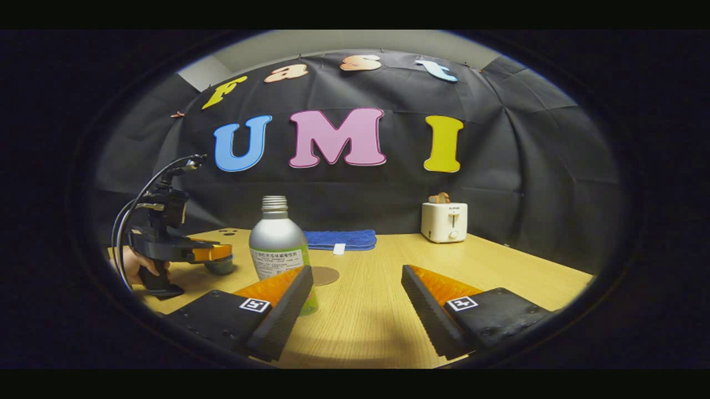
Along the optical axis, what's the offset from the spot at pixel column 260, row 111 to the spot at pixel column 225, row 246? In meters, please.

-0.32m

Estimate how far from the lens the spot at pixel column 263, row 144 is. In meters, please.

0.61m

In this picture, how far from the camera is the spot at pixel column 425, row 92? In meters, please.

0.57m

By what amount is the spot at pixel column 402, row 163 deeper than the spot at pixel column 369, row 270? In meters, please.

0.28m

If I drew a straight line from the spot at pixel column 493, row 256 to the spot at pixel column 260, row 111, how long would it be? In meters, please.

1.00m

